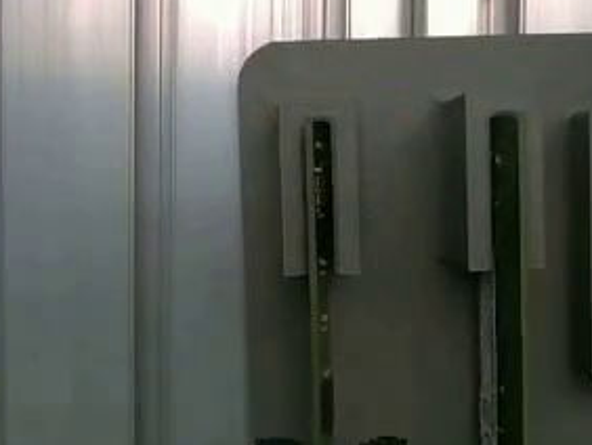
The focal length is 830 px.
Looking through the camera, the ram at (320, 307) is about 0.165 meters away.
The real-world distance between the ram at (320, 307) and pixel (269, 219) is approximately 0.028 meters.
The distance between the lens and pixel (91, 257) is 0.190 meters.
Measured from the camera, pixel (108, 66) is 0.189 meters away.
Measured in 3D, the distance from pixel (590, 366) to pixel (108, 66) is 0.126 meters.
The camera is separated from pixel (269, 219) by 0.184 meters.
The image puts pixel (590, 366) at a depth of 0.177 meters.
